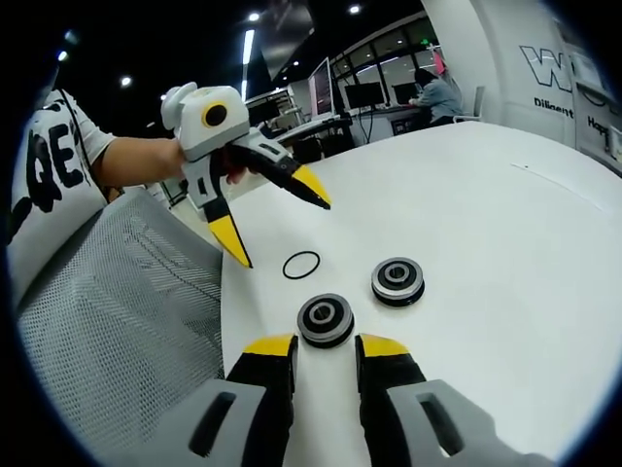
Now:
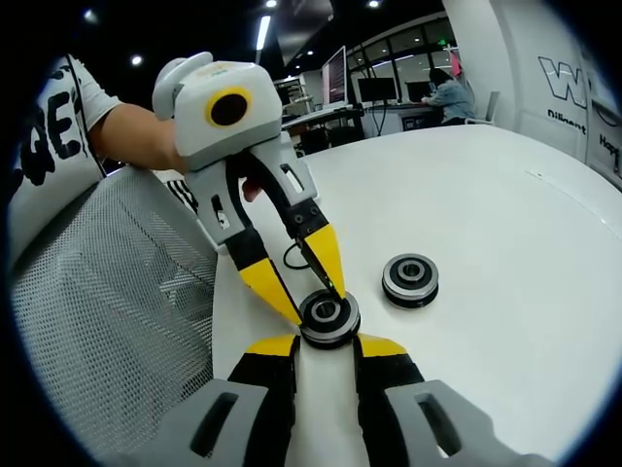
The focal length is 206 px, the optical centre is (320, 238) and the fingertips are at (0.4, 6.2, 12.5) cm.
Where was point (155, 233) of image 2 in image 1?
[161, 254]
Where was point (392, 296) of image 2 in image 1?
[381, 297]
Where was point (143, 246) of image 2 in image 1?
[152, 267]
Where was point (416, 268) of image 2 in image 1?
[401, 270]
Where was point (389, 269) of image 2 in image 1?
[377, 273]
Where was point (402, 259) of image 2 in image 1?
[389, 263]
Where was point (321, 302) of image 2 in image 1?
[317, 306]
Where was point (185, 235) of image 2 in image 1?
[189, 255]
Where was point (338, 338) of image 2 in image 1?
[334, 337]
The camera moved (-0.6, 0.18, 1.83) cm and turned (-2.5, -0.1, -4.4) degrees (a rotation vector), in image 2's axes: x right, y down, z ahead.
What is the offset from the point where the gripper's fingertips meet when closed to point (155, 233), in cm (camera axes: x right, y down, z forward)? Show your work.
Same point in image 1: (161, 254)
Lens distortion: too large to triangulate
Depth ≈ 18.6 cm
Right of the camera ≈ -19.6 cm
Down from the camera ≈ -0.6 cm
From the fingertips = (right, down, depth) − fingertips = (-19.6, -0.6, 18.6) − (0.4, 6.2, 12.5) = (-20.0, -6.8, 6.1) cm
If I closed now, would that point be between the fingertips? no
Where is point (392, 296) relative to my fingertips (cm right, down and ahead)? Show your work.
Same point in image 1: (381, 297)
Lens distortion: small
With the camera's turn undone = (381, 297) rotated by (2.5, 0.1, 4.4) degrees = (376, 292)
Shift in x = 376 − 392 = -16 px
Pixels from centre = 376 − 320 = 56 px
Depth = (focal length × move right − pixels from centre × move ahead) ÷ shift = (206 × (-0.6) − 56 × 1.83) ÷ (-16) = (-123.6 − 102.48) ÷ (-16) = -226.08 ÷ (-16) = 14.1 cm
Right of the camera ≈ 5.3 cm
Down from the camera ≈ 4.2 cm
From the fingertips = (right, down, depth) − fingertips = (5.3, 4.2, 14.1) − (0.4, 6.2, 12.5) = (4.9, -2.0, 1.6) cm
If I closed now, would that point be between the fingertips? no
